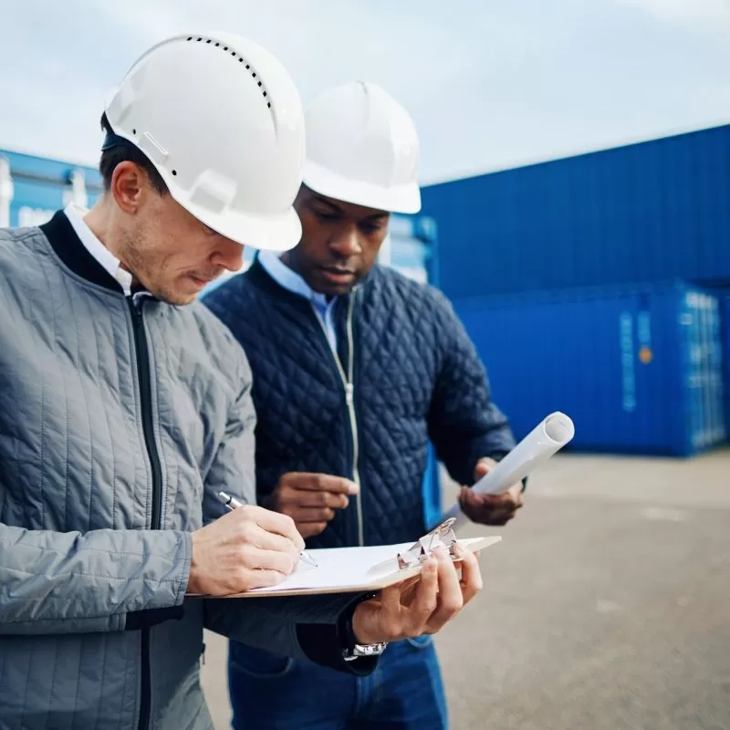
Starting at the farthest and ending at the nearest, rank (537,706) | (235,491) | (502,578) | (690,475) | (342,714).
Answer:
(690,475) → (502,578) → (537,706) → (342,714) → (235,491)

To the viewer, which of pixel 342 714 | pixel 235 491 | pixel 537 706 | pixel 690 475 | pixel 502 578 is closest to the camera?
pixel 235 491

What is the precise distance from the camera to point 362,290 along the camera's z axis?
6.88ft

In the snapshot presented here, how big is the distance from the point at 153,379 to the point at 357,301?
792mm

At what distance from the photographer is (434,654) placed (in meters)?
2.01

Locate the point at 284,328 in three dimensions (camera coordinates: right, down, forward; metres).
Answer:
(-0.19, -0.09, 1.96)

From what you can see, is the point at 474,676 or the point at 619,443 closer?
the point at 474,676

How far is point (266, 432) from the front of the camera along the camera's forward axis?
1925mm

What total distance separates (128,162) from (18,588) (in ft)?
2.22

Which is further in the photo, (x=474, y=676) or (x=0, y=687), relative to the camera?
(x=474, y=676)

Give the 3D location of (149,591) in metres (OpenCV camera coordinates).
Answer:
(-0.30, 0.32, 1.17)

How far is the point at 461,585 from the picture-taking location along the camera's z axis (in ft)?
4.54

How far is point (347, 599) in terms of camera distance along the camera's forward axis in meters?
1.46

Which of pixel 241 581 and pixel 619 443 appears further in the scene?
pixel 619 443

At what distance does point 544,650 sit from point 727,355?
35.0ft

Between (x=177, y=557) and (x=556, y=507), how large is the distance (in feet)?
25.3

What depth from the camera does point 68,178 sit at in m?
4.57

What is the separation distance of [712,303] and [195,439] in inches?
532

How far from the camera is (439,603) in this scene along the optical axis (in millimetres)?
1301

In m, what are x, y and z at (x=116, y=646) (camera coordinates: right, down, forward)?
(-0.38, 0.43, 1.27)

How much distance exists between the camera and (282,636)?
1502 millimetres

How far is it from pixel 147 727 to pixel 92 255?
761mm

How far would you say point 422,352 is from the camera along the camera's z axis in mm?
2078
